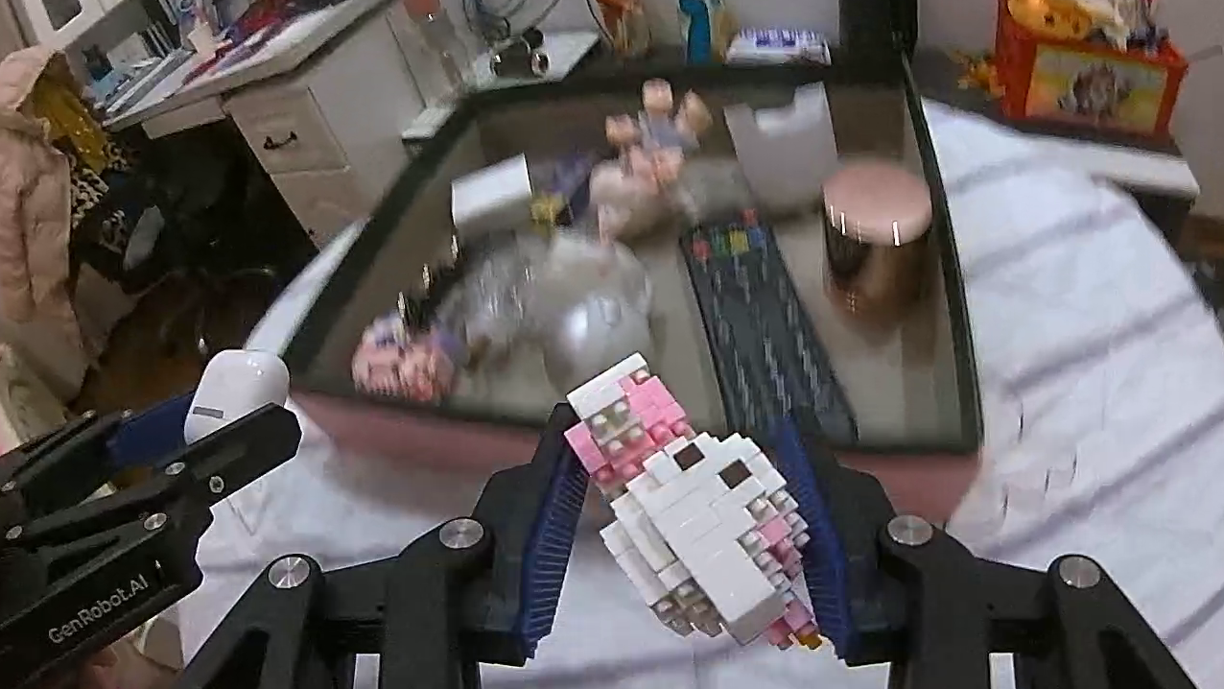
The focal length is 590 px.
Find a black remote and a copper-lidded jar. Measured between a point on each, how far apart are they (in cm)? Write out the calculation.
Black remote: at (768, 355), depth ≈ 22.6 cm
Copper-lidded jar: at (875, 203), depth ≈ 22.7 cm
Difference across the image ≈ 7.4 cm
Depth difference = 22.7 − 22.6 = 0.1 cm
Distance = √(difference across the image² + depth difference²) = √(7.4² + 0.1²) = 7.4 cm
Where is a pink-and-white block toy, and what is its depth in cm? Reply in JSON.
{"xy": [710, 533], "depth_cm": 8.5}
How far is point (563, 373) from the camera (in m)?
0.22
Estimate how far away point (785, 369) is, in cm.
21.9
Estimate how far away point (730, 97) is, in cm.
33.5
